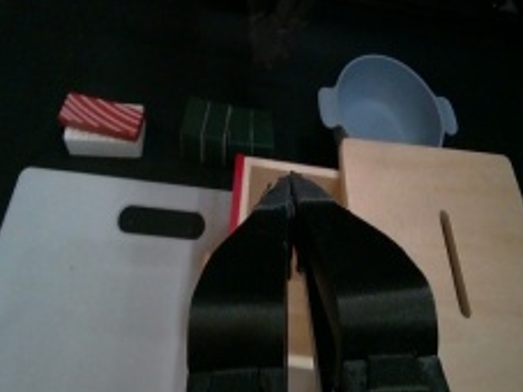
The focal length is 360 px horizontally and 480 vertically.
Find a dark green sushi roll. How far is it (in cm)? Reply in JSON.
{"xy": [217, 127], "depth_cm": 36.7}
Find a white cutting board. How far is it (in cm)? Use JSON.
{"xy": [107, 261], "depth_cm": 32.3}
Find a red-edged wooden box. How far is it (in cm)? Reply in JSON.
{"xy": [436, 227], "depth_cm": 26.3}
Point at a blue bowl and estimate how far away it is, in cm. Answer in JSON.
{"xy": [388, 95], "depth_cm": 43.4}
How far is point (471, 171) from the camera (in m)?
0.29
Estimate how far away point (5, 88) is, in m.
0.40
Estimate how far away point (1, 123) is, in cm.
37.4
